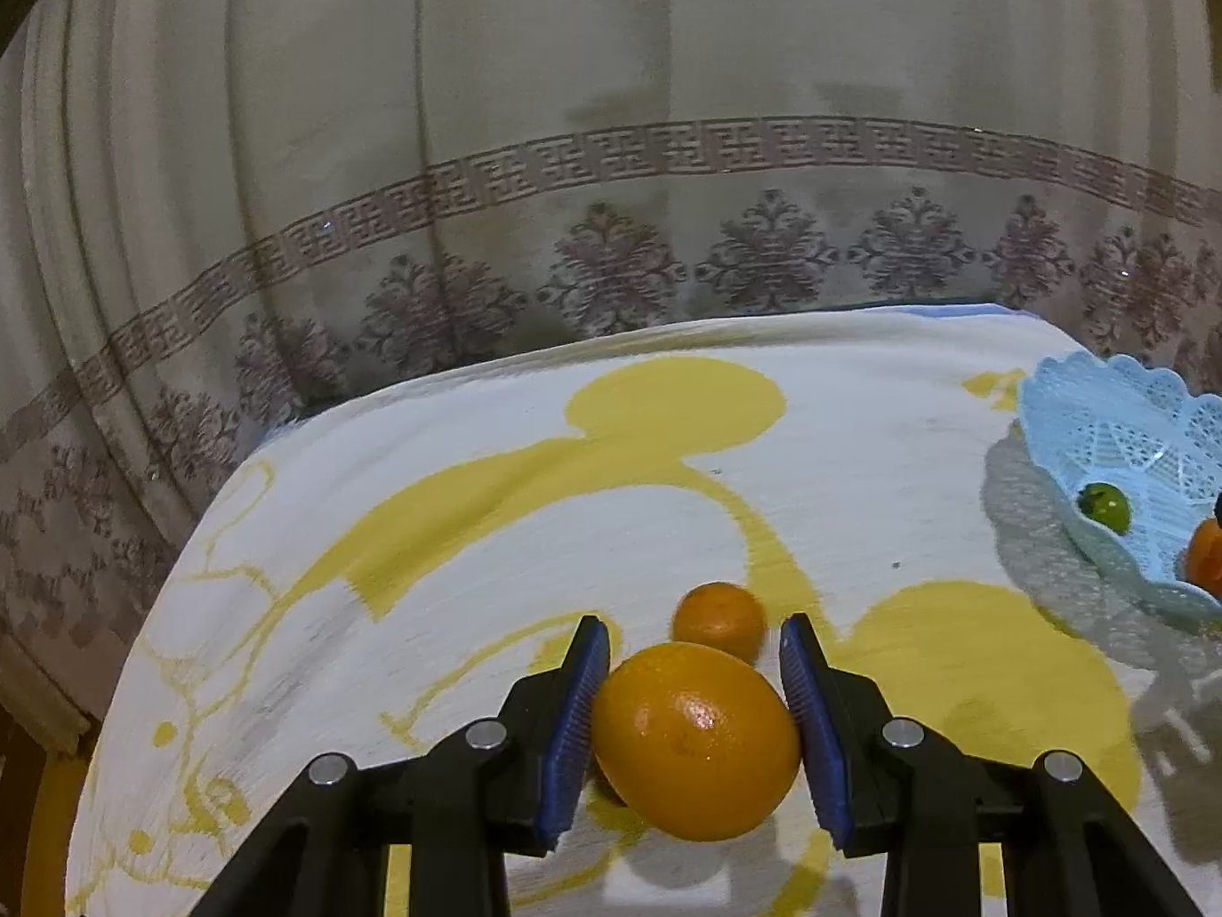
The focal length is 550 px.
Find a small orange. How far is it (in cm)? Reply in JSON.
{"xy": [722, 615], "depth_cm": 21.2}
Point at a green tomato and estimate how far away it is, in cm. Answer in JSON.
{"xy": [1102, 502], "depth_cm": 22.2}
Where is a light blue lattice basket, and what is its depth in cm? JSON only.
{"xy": [1122, 422], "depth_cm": 28.5}
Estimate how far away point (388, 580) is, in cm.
26.3
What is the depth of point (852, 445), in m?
0.326
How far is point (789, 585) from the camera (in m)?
0.255
